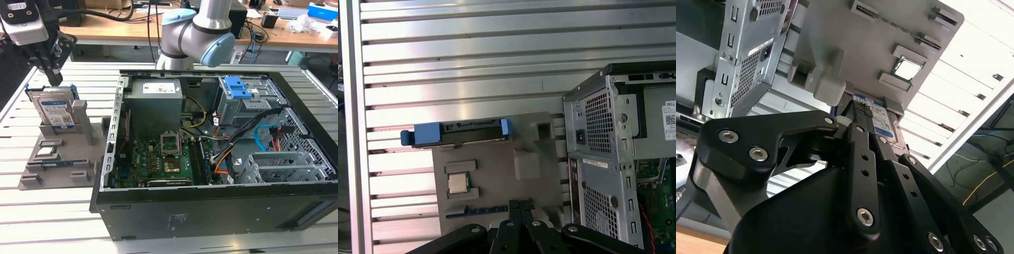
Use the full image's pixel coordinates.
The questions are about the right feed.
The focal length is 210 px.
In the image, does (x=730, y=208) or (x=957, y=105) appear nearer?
(x=730, y=208)

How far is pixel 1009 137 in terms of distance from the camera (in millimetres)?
1360

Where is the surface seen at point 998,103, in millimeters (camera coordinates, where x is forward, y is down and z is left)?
(379, -40, -283)

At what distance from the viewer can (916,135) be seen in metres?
0.426

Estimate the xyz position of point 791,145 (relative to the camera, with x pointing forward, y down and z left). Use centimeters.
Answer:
(9.9, 0.9, 2.5)

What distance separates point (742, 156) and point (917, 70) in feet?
1.056

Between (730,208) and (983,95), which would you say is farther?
(983,95)

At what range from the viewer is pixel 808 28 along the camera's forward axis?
32.2 cm

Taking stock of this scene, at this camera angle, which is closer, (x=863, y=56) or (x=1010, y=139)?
(x=863, y=56)

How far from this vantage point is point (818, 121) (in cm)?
10.9

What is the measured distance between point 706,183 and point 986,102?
44.1cm

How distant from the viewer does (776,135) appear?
8.4 cm

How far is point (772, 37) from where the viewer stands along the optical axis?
257mm

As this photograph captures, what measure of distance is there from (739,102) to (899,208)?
27.1 centimetres

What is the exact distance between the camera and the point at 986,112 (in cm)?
39.1

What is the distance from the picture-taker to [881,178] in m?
0.104

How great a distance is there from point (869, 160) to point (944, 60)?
319 millimetres

